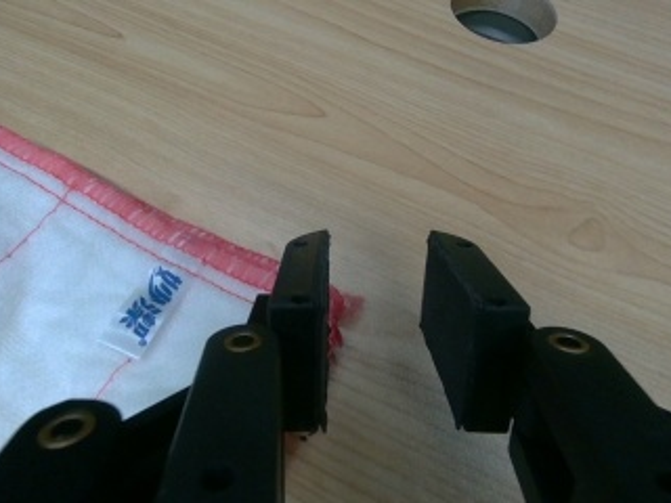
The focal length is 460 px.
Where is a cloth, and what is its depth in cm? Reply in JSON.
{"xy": [32, 254], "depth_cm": 14.3}
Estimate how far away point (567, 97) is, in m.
0.185
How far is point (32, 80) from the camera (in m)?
0.180
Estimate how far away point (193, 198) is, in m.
0.156
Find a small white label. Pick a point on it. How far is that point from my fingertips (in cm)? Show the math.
Where the fingertips would meet: at (368, 286), depth ≈ 11.2 cm
Small white label: at (139, 317), depth ≈ 13.4 cm
Ahead = object depth - fingertip depth = 13.4 - 11.2 = 2.2 cm
Right of the fingertips ≈ -6.6 cm
Down from the fingertips ≈ 1.1 cm
Distance = sqrt(ahead^2 + right^2 + down^2) = sqrt(2.2^2 + (-6.6)^2 + 1.1^2) = 7.0 cm
